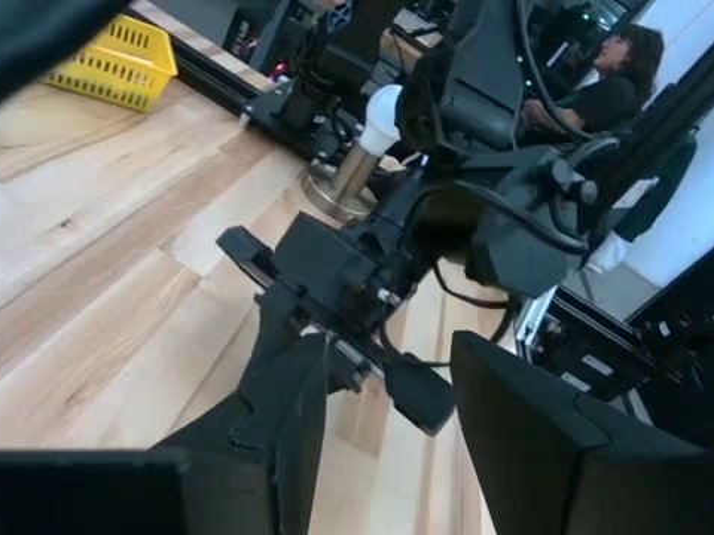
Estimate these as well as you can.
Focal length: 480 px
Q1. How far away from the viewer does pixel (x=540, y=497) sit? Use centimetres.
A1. ~6.9 cm

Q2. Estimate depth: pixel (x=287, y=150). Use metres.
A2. ~0.622 m

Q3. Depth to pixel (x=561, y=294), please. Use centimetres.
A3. ~68.1 cm

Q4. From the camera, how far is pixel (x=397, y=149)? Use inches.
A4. ~21.8 in

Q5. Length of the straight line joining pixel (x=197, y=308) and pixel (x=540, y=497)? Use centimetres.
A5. ~31.7 cm

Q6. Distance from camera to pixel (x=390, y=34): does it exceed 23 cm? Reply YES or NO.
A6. YES

